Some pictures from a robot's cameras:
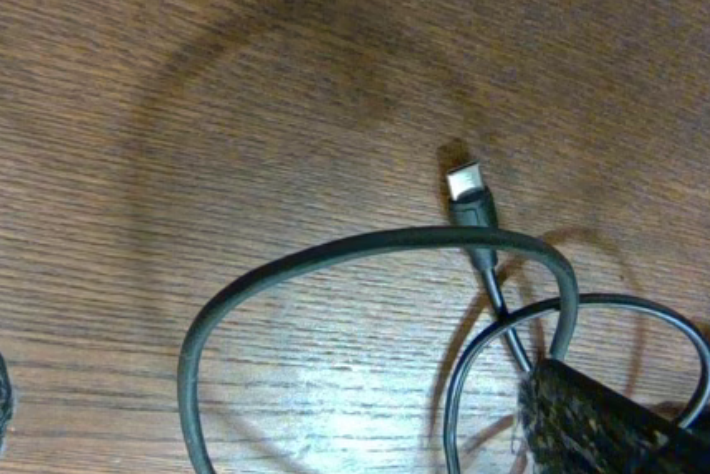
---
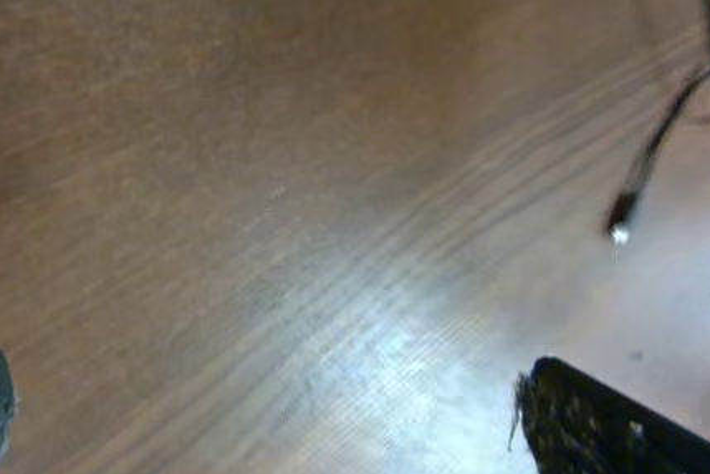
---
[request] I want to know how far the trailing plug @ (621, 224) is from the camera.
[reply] 27.2 centimetres
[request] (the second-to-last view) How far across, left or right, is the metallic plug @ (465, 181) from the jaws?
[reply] right: 4.6 centimetres
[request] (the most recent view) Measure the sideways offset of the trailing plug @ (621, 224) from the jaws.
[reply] right: 17.5 centimetres
